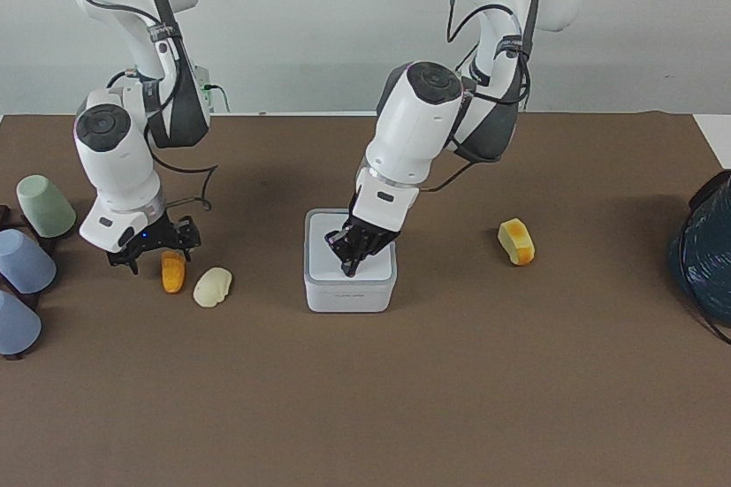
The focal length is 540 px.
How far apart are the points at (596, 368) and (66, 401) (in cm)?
85.9
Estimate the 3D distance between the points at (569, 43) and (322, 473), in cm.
167.8
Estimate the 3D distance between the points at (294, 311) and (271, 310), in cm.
4.1
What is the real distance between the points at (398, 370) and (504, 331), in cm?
20.2
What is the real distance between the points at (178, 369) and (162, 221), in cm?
24.6
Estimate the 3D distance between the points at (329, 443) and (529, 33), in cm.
65.6
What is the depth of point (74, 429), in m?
0.83
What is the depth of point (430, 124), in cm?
62.9
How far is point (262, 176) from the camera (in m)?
1.14
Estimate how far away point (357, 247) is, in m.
0.80
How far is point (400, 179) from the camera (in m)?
0.68
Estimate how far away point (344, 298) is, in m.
0.90
